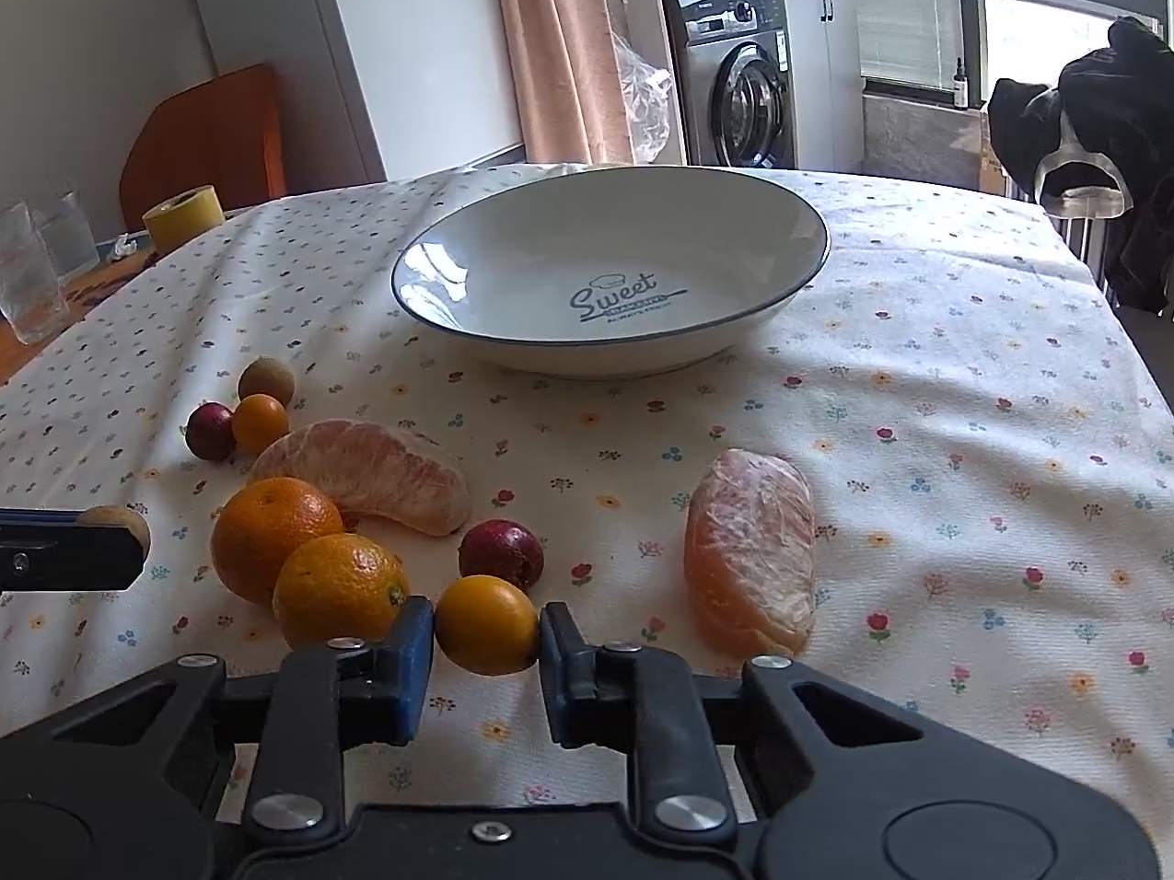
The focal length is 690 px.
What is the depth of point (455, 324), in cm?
30.7
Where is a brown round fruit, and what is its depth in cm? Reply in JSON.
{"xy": [263, 376], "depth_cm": 31.0}
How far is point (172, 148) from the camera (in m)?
1.195
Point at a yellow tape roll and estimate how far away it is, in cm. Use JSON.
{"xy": [191, 213], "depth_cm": 60.4}
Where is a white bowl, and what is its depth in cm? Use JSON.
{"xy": [621, 272], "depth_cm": 34.7}
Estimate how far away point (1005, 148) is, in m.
0.794
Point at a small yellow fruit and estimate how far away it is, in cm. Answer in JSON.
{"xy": [482, 616], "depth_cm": 13.0}
